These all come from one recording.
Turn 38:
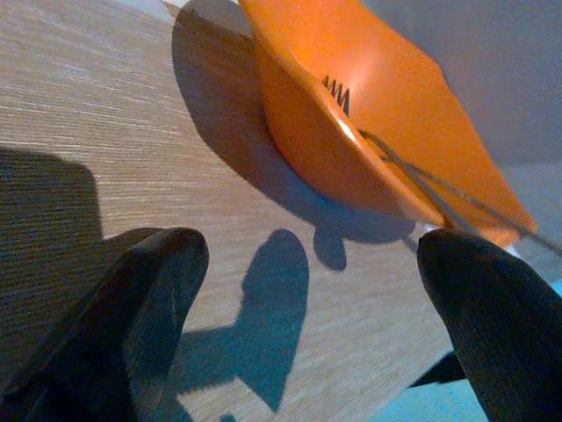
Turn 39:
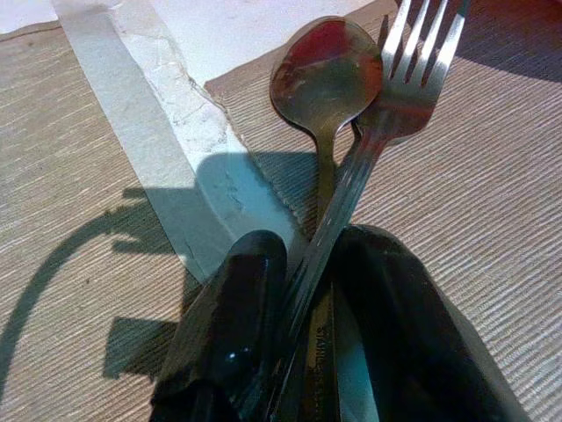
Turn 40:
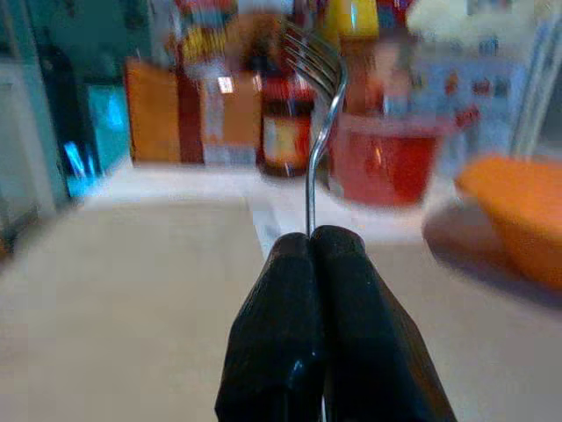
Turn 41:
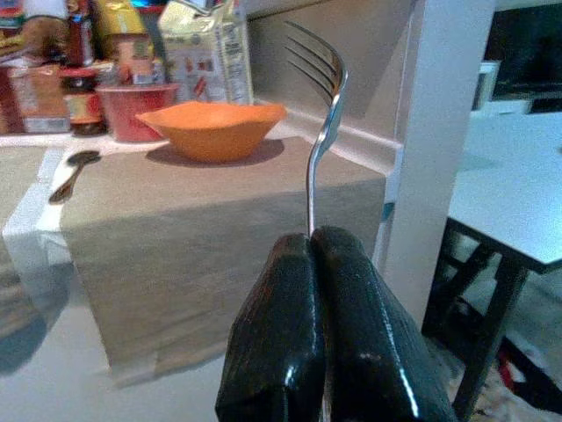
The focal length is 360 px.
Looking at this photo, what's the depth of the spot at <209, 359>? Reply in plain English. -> Roughly 0.444 meters from the viewpoint.
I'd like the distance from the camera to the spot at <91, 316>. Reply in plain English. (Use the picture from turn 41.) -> Estimated at 0.354 meters.
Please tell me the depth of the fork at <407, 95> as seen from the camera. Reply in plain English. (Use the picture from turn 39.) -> I'd estimate 0.128 meters.
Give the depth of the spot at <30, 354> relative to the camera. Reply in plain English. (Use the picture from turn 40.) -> Estimated at 0.160 meters.
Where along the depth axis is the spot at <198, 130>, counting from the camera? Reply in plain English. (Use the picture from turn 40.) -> Roughly 0.438 meters.
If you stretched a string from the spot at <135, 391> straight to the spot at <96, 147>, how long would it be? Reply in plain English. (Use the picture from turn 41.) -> It comes to 0.368 meters.
